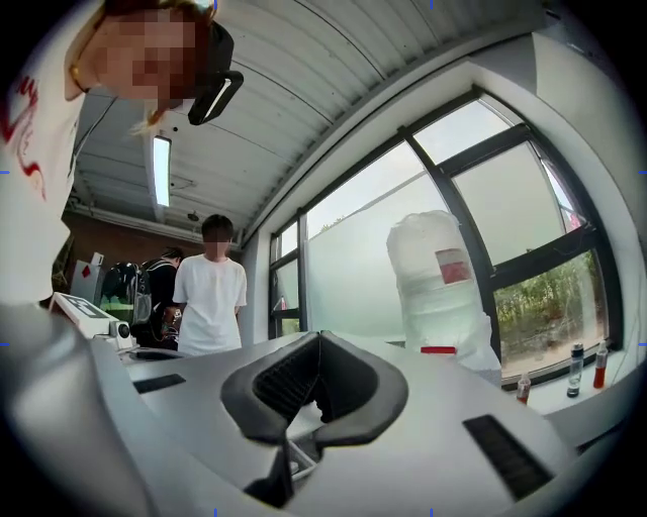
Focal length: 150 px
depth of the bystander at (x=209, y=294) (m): 0.7
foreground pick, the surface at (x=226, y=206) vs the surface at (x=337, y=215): surface at (x=337, y=215)
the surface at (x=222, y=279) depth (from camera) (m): 0.8
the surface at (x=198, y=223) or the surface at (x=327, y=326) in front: surface at (x=327, y=326)
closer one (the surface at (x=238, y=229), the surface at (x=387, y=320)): surface at (x=387, y=320)
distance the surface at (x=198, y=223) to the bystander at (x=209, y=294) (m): 3.0
